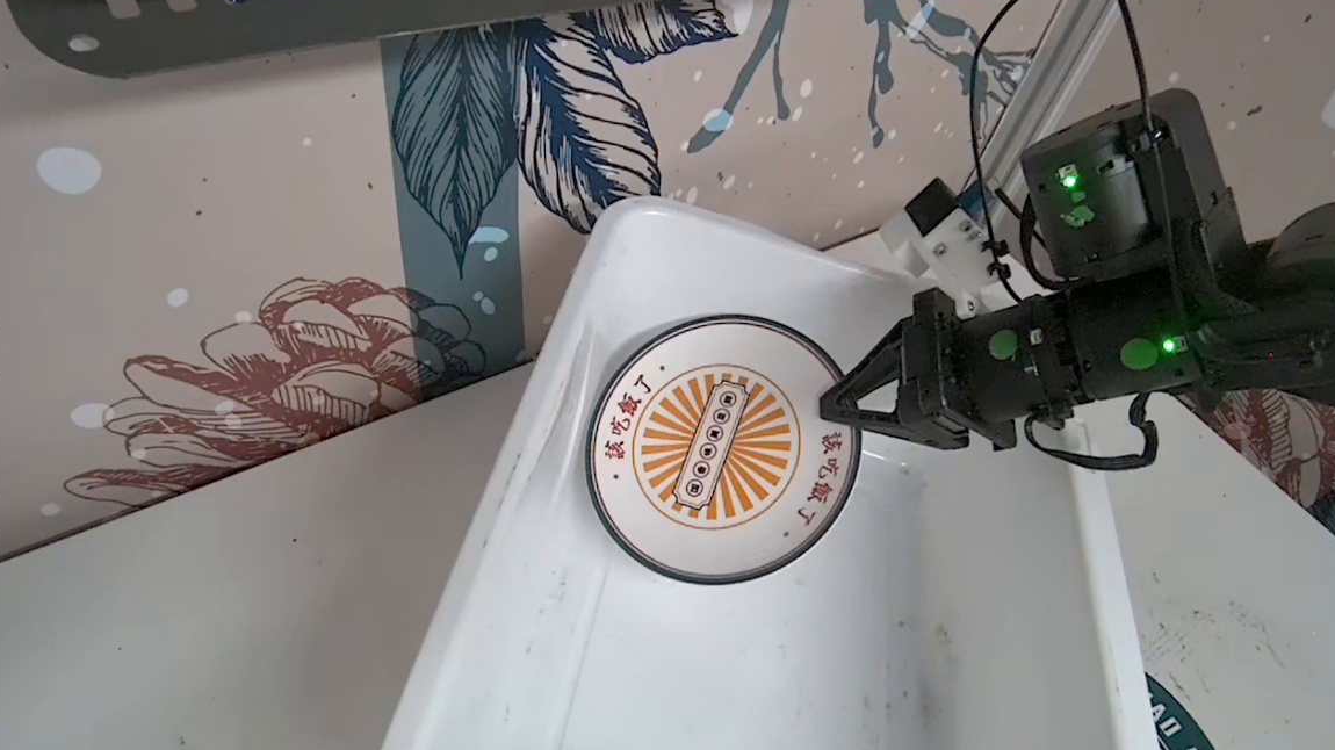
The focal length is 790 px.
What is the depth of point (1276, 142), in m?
0.651
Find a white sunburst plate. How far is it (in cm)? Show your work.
Pixel: (711, 451)
Edge pixels: (681, 325), (760, 575)
Span in the image = √((760 − 681)² + (575 − 325)²) = 262 px
True span ≈ 16.3 cm
Distance = focal length × true span ÷ span in the image = 790 × 16.3 ÷ 262 = 49.1 cm
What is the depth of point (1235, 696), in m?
0.549
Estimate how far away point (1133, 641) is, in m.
0.375
